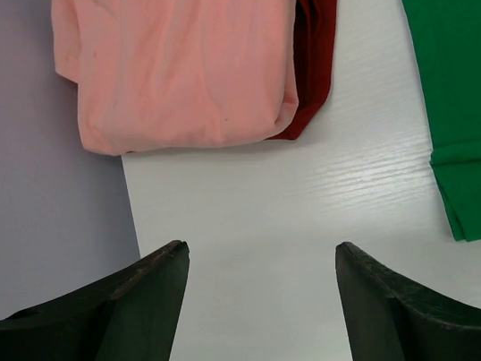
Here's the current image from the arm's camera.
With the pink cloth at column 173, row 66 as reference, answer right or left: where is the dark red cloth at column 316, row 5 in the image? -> right
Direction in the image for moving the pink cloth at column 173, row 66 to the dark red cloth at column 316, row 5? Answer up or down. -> up
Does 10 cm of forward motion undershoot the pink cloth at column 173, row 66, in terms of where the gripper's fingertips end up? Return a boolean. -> true
